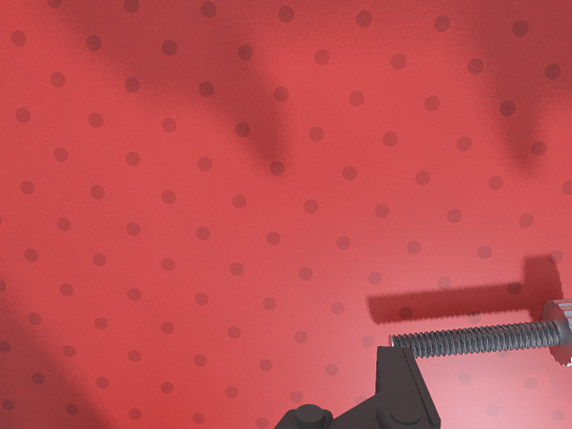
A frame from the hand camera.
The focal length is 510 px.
the bolt at pixel (500, 336) forward separation from fingertips along the gripper's axis (m) = 0.039
the point at (406, 309) vs the point at (262, 426) nearest fingers = point at (406, 309)
TCP lateral offset to the point at (436, 304) (m; positive means right) = -0.010
